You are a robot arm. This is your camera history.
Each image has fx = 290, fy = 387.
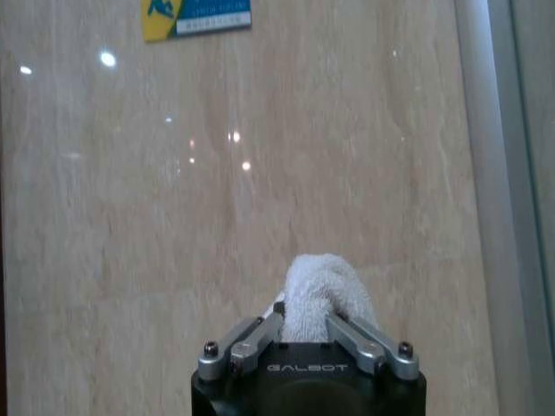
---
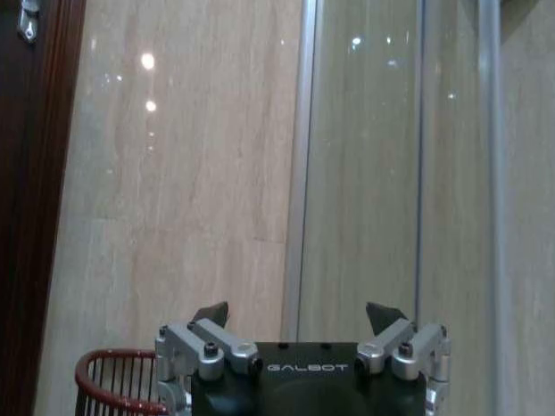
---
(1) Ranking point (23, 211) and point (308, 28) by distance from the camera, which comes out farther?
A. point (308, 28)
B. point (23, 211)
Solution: A.
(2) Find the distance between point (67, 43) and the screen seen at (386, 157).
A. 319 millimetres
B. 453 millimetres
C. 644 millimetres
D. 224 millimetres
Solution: C.
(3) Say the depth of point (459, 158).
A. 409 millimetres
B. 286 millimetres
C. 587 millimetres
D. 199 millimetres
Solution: A.
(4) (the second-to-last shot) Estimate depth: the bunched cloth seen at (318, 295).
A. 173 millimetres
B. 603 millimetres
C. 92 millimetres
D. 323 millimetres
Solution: A.
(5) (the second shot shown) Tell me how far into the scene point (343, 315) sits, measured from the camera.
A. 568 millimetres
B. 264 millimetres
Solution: A.
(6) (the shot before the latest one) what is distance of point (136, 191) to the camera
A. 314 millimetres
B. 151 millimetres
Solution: A.
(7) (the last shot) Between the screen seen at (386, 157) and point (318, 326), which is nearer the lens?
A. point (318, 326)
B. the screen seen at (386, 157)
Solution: B.
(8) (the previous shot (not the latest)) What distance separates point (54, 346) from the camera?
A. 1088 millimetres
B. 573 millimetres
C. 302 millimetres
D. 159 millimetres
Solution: C.
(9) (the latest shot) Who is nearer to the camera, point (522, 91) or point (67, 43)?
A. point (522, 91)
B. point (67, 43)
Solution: B.
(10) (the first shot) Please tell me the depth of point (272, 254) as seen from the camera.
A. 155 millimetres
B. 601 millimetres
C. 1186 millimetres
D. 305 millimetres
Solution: D.
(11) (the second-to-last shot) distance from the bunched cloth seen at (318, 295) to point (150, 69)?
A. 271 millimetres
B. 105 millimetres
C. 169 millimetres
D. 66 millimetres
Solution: A.
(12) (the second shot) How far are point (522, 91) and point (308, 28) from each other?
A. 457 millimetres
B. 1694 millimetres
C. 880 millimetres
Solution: C.
